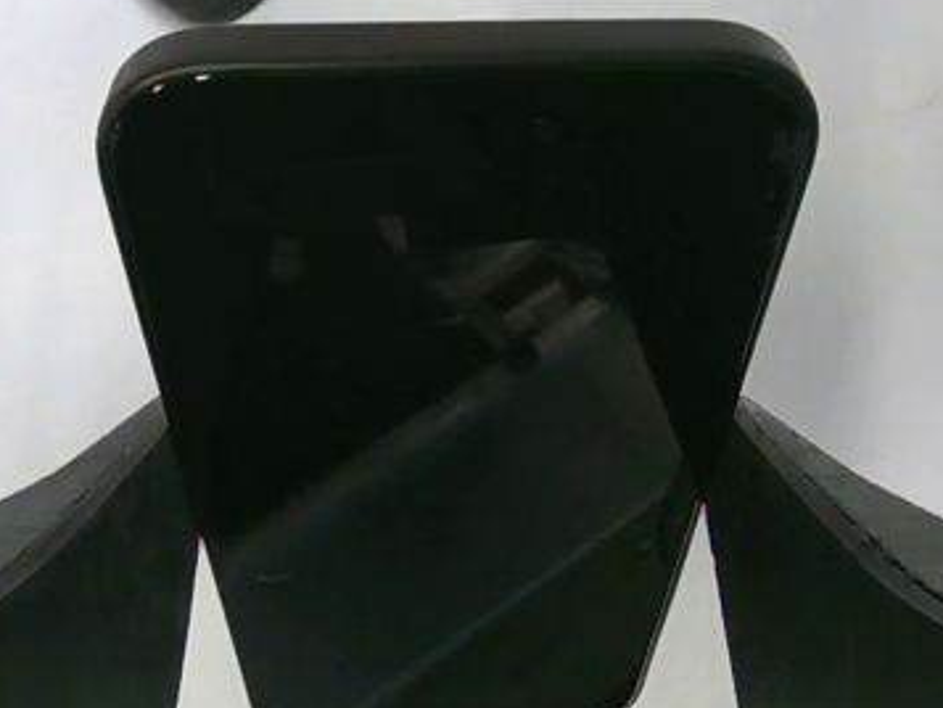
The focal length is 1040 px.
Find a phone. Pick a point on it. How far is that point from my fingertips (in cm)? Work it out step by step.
Where the fingertips would meet: at (460, 420), depth ~ 14.9 cm
Phone: at (453, 268), depth ~ 10.9 cm
Ahead = object depth - fingertip depth = 10.9 - 14.9 = -4.0 cm
Right of the fingertips ~ 0.0 cm
Down from the fingertips ~ -2.0 cm
Distance = sqrt(ahead**2 + right**2 + down**2) = sqrt((-4.0)**2 + 0.0**2 + (-2.0)**2) = 4.5 cm
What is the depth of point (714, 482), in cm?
14.0
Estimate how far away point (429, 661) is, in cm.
15.6
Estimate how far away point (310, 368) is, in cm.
11.7
